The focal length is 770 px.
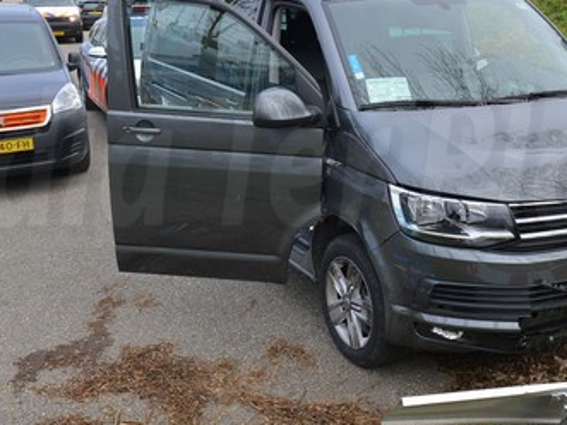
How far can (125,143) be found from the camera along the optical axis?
4361 millimetres

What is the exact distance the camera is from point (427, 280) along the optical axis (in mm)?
3438

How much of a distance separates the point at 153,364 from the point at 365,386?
1172 mm

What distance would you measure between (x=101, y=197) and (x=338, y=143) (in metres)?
4.38

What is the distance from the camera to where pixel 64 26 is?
81.5 ft

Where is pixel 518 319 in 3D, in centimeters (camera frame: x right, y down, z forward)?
(105, 48, 340)

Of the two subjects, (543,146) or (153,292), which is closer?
(543,146)

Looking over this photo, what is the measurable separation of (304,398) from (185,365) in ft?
2.45

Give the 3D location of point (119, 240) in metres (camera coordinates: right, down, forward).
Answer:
(-0.94, 0.16, 4.48)

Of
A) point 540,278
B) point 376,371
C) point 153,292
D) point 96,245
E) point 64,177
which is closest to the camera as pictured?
point 540,278

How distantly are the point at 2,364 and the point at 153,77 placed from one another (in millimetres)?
1811

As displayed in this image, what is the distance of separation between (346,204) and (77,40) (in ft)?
78.3

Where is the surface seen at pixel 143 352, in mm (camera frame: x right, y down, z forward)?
(-779, 774, 4383)

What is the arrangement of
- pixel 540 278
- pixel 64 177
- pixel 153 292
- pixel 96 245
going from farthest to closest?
pixel 64 177 → pixel 96 245 → pixel 153 292 → pixel 540 278

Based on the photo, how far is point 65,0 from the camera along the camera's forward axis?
25846 millimetres

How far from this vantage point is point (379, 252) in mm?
3595

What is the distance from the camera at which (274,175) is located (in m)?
4.07

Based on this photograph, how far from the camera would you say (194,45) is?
464cm

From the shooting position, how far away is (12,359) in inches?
173

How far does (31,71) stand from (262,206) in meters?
5.26

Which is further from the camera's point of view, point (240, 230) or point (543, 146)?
point (240, 230)

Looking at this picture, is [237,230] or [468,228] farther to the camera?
[237,230]

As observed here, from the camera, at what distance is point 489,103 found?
4011 millimetres
